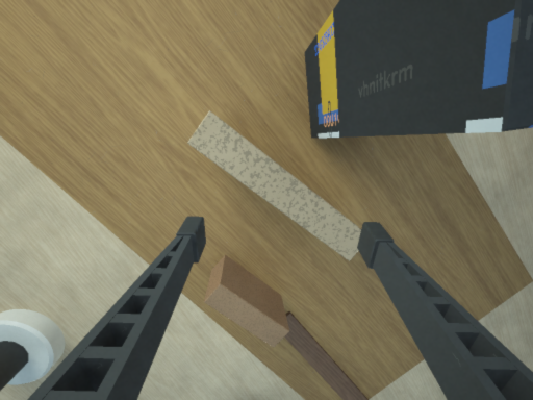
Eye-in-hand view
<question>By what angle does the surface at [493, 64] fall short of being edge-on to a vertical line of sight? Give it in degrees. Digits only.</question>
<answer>0</answer>
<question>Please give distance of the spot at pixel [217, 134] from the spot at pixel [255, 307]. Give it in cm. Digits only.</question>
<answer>17.0</answer>
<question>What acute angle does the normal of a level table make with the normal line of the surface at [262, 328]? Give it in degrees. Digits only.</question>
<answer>0</answer>
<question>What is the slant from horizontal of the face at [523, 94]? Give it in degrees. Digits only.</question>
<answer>0</answer>
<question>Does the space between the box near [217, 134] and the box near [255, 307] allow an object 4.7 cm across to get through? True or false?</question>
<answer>True.</answer>
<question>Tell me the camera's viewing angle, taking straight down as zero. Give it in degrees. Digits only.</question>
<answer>15</answer>
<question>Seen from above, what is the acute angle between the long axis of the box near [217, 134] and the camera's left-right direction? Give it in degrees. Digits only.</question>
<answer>38</answer>
